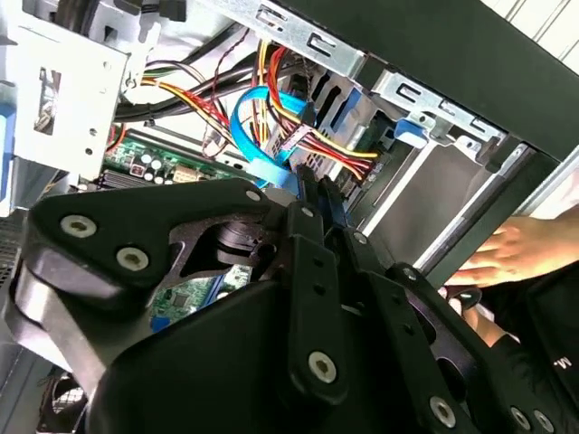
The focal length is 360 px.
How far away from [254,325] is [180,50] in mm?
273

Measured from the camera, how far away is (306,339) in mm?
69

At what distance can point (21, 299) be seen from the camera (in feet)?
0.240

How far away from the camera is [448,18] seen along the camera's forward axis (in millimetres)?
140

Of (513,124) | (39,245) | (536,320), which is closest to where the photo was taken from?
(39,245)

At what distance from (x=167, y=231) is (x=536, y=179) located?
20.5 centimetres

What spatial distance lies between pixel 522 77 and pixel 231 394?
180 millimetres

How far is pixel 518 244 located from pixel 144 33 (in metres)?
0.473

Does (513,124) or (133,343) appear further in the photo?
(513,124)

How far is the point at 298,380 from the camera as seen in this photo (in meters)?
0.060

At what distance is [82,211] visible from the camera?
0.074 m

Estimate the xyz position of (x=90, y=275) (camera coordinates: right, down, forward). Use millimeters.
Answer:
(-36, 11, 65)

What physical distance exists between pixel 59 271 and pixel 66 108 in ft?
0.359

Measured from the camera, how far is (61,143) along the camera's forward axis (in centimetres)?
15.4

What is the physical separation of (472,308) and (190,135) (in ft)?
1.452

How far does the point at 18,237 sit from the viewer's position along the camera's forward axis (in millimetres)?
290

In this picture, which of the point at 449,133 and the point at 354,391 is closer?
the point at 354,391

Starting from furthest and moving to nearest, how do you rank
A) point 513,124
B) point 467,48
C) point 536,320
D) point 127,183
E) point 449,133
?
point 536,320, point 127,183, point 449,133, point 513,124, point 467,48

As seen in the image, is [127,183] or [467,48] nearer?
[467,48]

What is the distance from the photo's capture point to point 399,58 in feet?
0.482

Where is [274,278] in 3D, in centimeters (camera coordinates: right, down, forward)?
(-0.4, 1.8, 10.0)

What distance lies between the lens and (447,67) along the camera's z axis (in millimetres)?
153

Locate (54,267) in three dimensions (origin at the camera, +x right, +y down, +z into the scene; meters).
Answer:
(-0.043, 0.010, 0.065)
